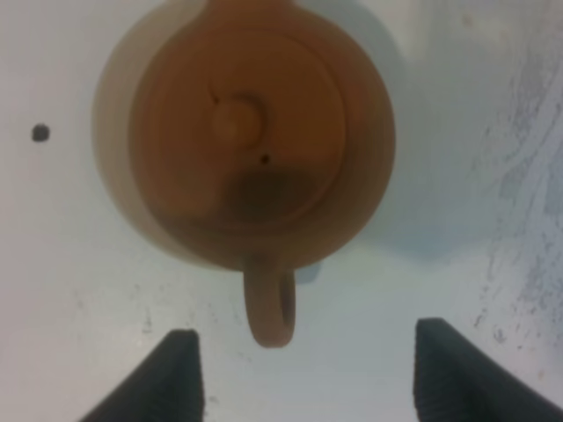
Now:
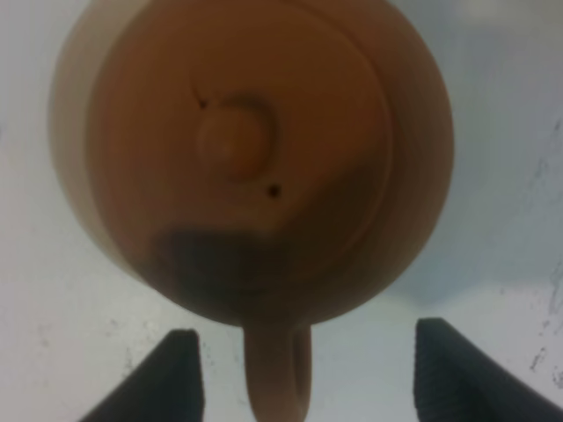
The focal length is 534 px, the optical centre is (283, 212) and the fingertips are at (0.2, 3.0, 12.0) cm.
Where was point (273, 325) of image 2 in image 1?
[265, 266]
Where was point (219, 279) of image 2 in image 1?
[226, 228]
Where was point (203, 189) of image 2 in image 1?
[216, 159]
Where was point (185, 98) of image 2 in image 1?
[203, 97]
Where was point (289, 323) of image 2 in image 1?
[278, 264]
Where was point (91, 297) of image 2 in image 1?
[119, 266]
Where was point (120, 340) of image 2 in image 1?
[142, 302]
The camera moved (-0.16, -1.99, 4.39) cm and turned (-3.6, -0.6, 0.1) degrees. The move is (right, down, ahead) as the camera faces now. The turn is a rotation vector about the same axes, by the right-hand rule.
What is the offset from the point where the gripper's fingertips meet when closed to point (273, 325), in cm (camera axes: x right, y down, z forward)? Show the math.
Same point in image 1: (265, 266)
Lens distortion: small
Corrected for the turn = (265, 266) rotated by (3.6, 0.6, -0.1) degrees = (271, 232)
Parallax in y = 232 - 325 = -93 px
Pixels from centre = 232 - 212 = 20 px
Depth = (focal length * move down - pixels from centre * move ahead) / parallax = (534 * (-1.99) - 20 * 4.39) / (-93) = (-1062.66 - 87.8) / (-93) = -1150.46 / (-93) = 12.4 cm
Right of the camera = (x - centre x) * depth / focal length = (273 - 283) * 12.4 / 534 = -0.2 cm
Down from the camera = (y - centre y) * depth / focal length = (325 - 212) * 12.4 / 534 = 2.6 cm
From the fingertips = (right, down, depth) - fingertips = (-0.2, 2.6, 12.4) - (0.2, 3.0, 12.0) = (-0.4, -0.4, 0.4) cm
Between the fingers? maybe
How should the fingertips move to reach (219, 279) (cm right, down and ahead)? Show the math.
Same point in image 1: (226, 228)
Lens distortion: small
Corrected for the turn = (226, 228) rotated by (3.6, 0.6, -0.1) degrees = (232, 195)
Parallax in y = 195 - 279 = -84 px
Pixels from centre = 195 - 212 = -17 px
Depth = (focal length * move down - pixels from centre * move ahead) / parallax = (534 * (-1.99) - (-17) * 4.39) / (-84) = (-1062.66 - (-74.63)) / (-84) = -988.03 / (-84) = 11.8 cm
Right of the camera = (x - centre x) * depth / focal length = (219 - 283) * 11.8 / 534 = -1.4 cm
Down from the camera = (y - centre y) * depth / focal length = (279 - 212) * 11.8 / 534 = 1.5 cm
From the fingertips = (right, down, depth) - fingertips = (-1.4, 1.5, 11.8) - (0.2, 3.0, 12.0) = (-1.6, -1.5, -0.2) cm
Between the fingers? maybe
